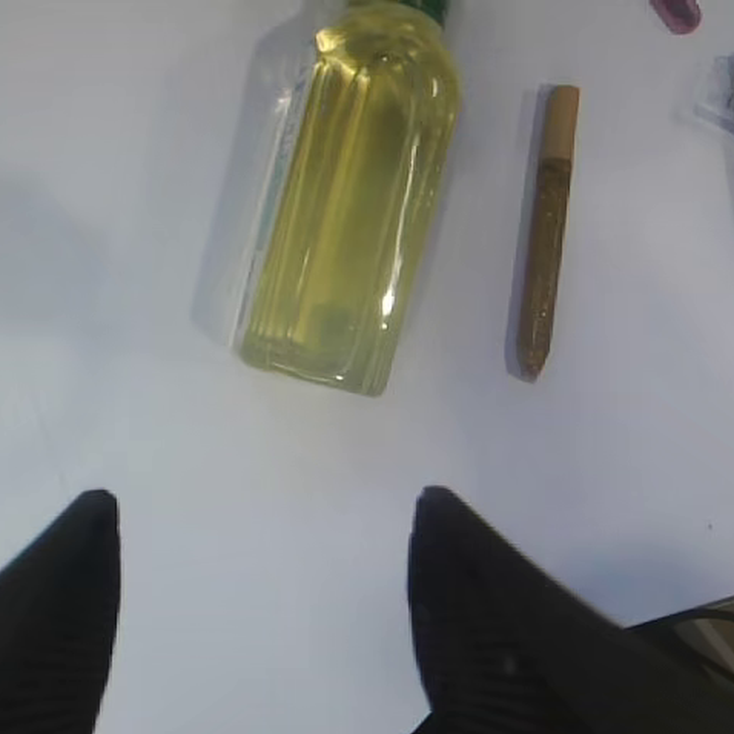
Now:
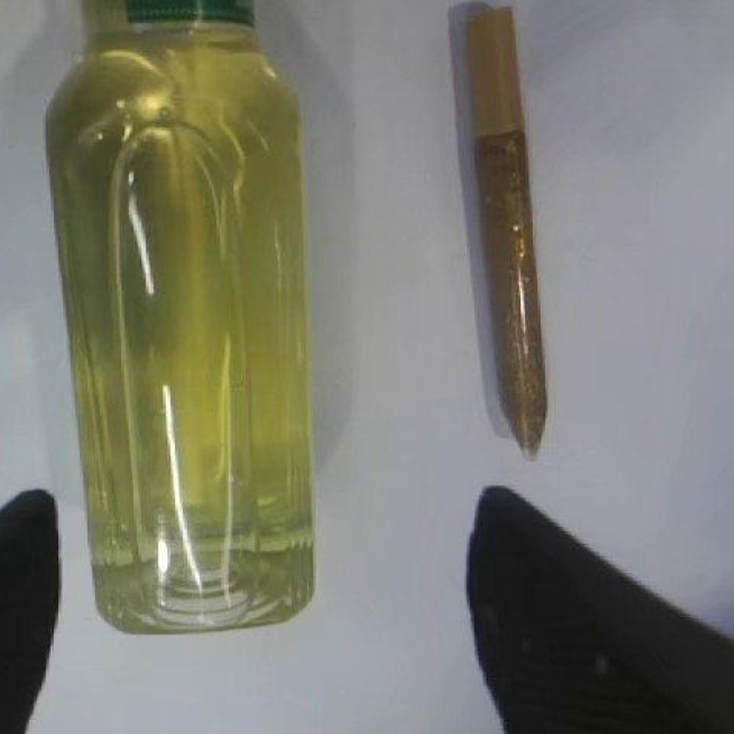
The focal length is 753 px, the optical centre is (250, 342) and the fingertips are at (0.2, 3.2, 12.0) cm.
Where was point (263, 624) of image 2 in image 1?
[348, 390]
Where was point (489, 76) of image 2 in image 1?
[559, 123]
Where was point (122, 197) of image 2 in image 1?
[349, 100]
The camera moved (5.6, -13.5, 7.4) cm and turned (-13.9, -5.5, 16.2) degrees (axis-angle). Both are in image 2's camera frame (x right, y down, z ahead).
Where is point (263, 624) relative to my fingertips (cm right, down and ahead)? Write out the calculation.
Match in image 1: (348, 390)
Lens distortion: small
With the camera's turn undone = (348, 390) rotated by (13.9, 5.5, -16.2) degrees = (408, 166)
Parallax in y = 166 - 624 = -458 px
Pixels from centre = 166 - 342 = -176 px
Depth = (focal length · move down - pixels from centre · move ahead) / parallax = (753 · (-13.5) - (-176) · 7.4) / (-458) = (-10165.5 - (-1302.4)) / (-458) = -8863.1 / (-458) = 19.4 cm
Right of the camera = (x - centre x) · depth / focal length = (263 - 250) · 19.4 / 753 = 0.3 cm
Down from the camera = (y - centre y) · depth / focal length = (624 - 342) · 19.4 / 753 = 7.3 cm
From the fingertips = (right, down, depth) - fingertips = (0.3, 7.3, 19.4) - (0.2, 3.2, 12.0) = (0.1, 4.1, 7.4) cm
Would the fingertips close on that exact spot? no
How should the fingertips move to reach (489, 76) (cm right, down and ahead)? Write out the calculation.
Match in image 1: (559, 123)
Lens distortion: small
With the camera's turn undone = (559, 123) rotated by (13.9, 5.5, -16.2) degrees = (577, -216)
Parallax in y = -216 - 76 = -292 px
Pixels from centre = -216 - 342 = -558 px
Depth = (focal length · move down - pixels from centre · move ahead) / parallax = (753 · (-13.5) - (-558) · 7.4) / (-292) = (-10165.5 - (-4129.2)) / (-292) = -6036.3 / (-292) = 20.7 cm
Right of the camera = (x - centre x) · depth / focal length = (489 - 250) · 20.7 / 753 = 6.6 cm
Down from the camera = (y - centre y) · depth / focal length = (76 - 342) · 20.7 / 753 = -7.3 cm
From the fingertips = (right, down, depth) - fingertips = (6.6, -7.3, 20.7) - (0.2, 3.2, 12.0) = (6.4, -10.5, 8.7) cm
Would the fingertips close on that exact spot? no
